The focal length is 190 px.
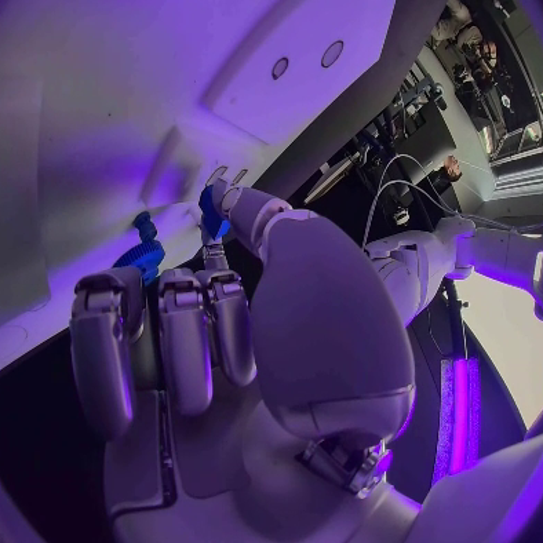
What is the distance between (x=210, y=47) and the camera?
53 mm

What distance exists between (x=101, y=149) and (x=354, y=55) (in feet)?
0.617

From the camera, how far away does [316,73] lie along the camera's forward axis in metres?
0.105

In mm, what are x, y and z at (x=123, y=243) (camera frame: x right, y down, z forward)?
(-123, -16, 124)

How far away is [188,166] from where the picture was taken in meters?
0.107

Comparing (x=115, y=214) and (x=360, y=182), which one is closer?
(x=115, y=214)

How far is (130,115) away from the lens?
53mm

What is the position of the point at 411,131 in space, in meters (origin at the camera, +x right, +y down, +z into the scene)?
(0.991, -0.746, 0.940)

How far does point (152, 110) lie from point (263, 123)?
0.087m

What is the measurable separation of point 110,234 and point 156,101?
0.293ft

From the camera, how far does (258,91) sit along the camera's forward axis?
90mm

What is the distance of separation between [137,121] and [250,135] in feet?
0.299

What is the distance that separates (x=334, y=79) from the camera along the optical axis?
0.125 m

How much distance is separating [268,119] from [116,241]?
142 millimetres

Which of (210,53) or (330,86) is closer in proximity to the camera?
(210,53)

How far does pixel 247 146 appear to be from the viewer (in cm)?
14.1

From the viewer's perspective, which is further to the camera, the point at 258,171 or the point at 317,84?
the point at 258,171

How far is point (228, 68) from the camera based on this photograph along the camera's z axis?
0.068 meters

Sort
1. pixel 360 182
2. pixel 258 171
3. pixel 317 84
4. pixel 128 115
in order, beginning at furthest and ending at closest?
pixel 360 182 > pixel 258 171 > pixel 317 84 > pixel 128 115

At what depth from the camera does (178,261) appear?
0.285 metres

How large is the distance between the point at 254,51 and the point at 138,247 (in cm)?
15.5

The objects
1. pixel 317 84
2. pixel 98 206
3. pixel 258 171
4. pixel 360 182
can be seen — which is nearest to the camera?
pixel 98 206

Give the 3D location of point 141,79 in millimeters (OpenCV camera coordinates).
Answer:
(-50, -59, 45)
